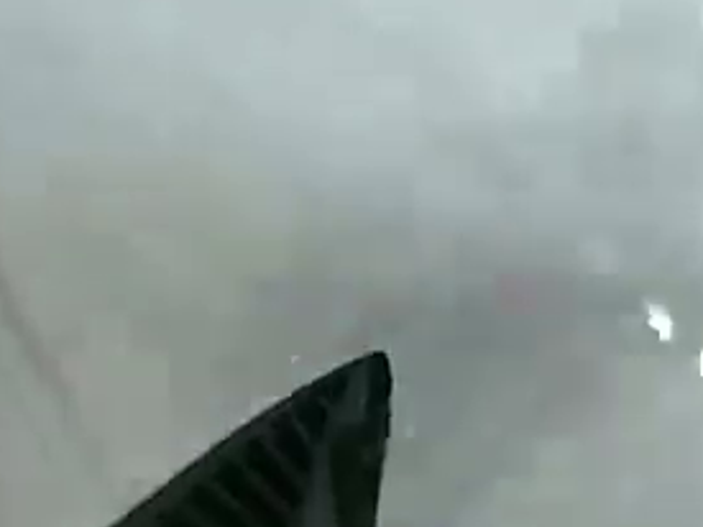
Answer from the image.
1. Looking at this photo, what's the depth of the spot at pixel <417, 323>? Tell me briefly.
Depth: 163 millimetres.
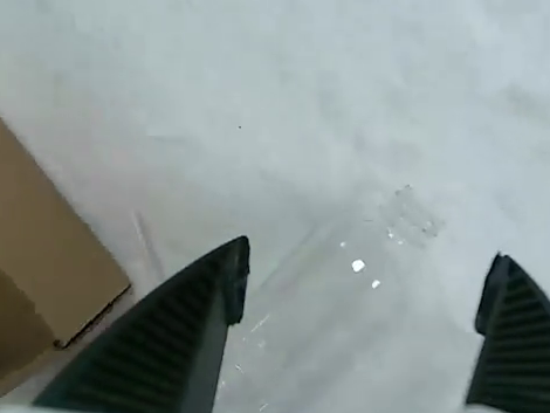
2. Looking at this photo, what's the depth of the spot at pixel <164, 236>? Tell me briefly.
Depth: 232 millimetres.
